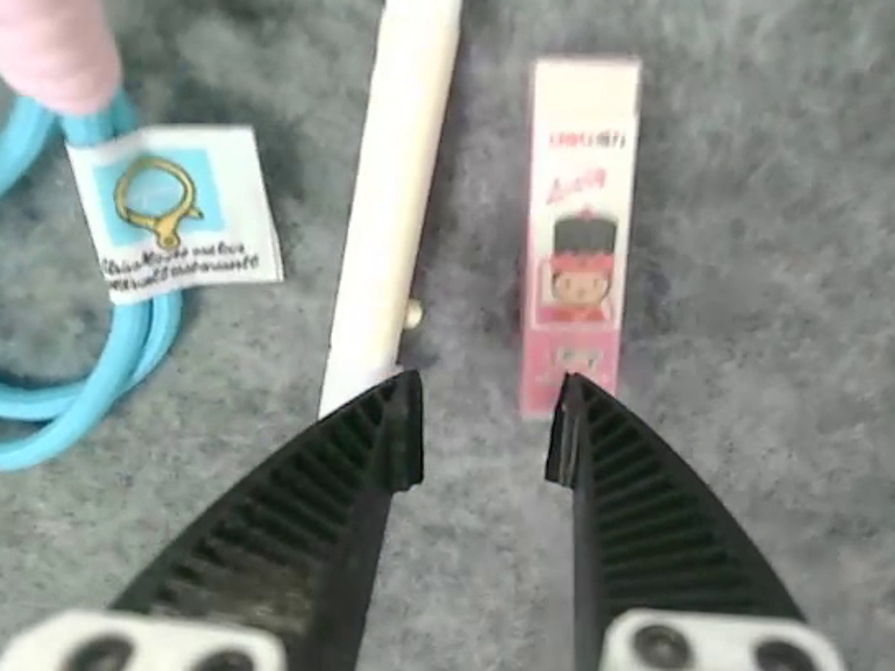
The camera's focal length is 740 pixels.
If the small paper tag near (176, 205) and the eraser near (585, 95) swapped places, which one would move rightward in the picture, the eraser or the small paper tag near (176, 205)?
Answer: the small paper tag
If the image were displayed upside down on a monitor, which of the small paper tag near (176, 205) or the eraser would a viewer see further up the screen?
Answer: the small paper tag
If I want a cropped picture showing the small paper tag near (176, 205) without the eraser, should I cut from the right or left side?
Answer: right
